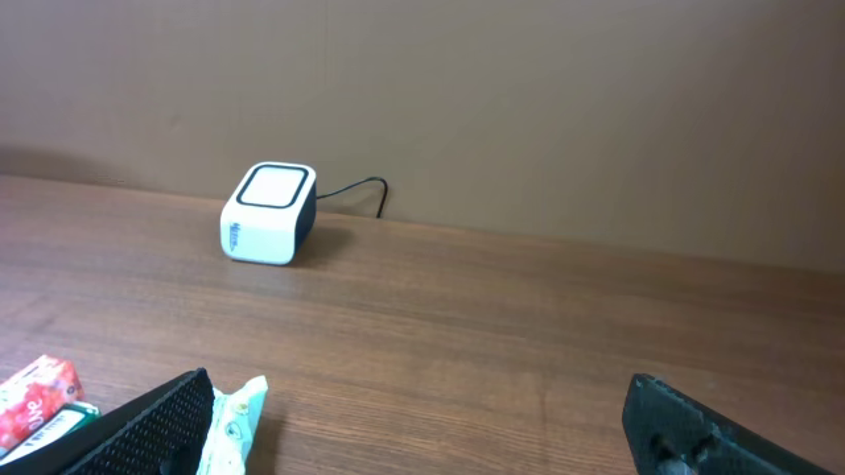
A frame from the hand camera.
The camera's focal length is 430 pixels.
Operator: Do the gripper's fingertips sit more than 60 centimetres away from the green packet at (77, 413), measured in a straight line?
Robot: no
Operator: For alignment with the gripper, which side of the frame should the red packet at (42, 387) be shifted toward?
Robot: right
